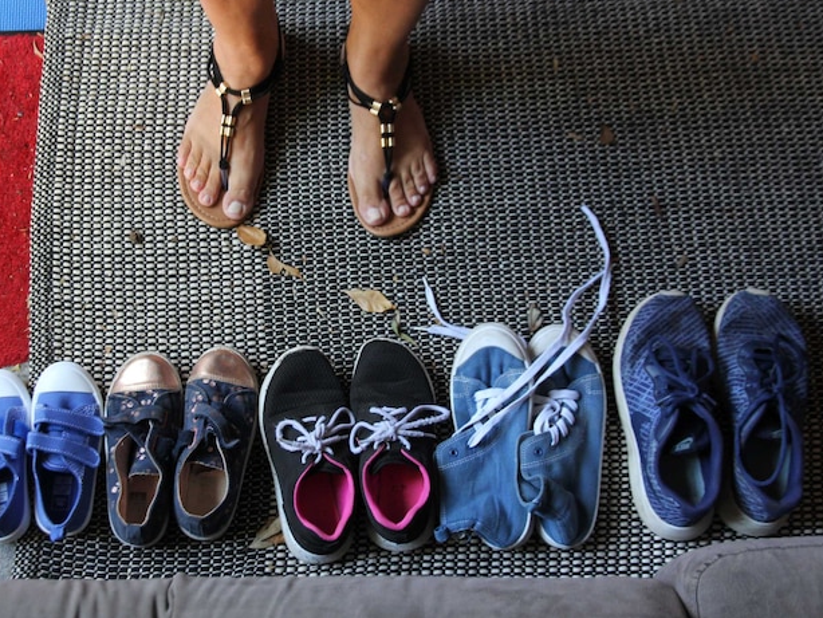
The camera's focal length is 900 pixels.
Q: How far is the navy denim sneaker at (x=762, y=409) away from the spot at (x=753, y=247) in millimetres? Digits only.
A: 201
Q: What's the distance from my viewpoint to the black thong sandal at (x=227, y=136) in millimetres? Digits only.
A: 1019
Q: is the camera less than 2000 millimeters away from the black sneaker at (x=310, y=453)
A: yes
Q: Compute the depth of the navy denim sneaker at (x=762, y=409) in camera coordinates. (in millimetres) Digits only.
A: 965
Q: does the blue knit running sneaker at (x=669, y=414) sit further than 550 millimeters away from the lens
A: yes
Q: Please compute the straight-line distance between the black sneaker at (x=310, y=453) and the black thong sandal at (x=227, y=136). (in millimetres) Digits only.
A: 365
